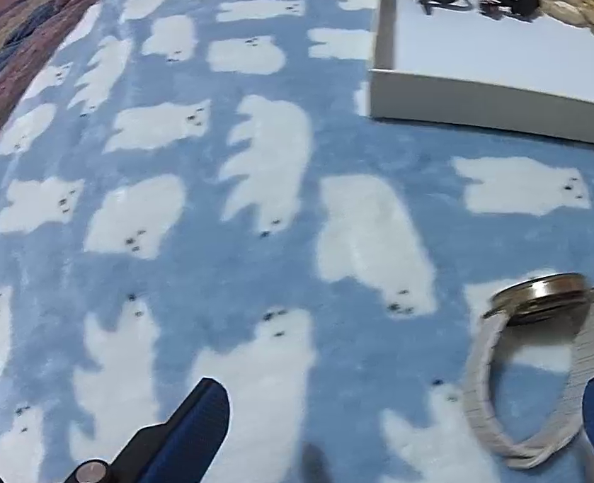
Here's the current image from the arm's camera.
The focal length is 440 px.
Input: Can you estimate how far point <425, 480> is from point <520, 225>?
A: 13 centimeters B: 9 centimeters C: 6 centimeters
Output: A
Input: Okay, point <481, 237> versus point <500, 409>: which one's closer to the camera?
A: point <481, 237> B: point <500, 409>
Output: B
Input: How far is point <425, 480> from where the picture was taken?
A: 24 centimeters B: 14 centimeters
Output: B
Input: distance from point <81, 172> to point <500, 409>?
A: 27 centimeters B: 14 centimeters C: 51 centimeters
Output: A
Input: Of the two, point <520, 225> and point <81, 172>, which one is farther back?
A: point <520, 225> B: point <81, 172>
Output: B
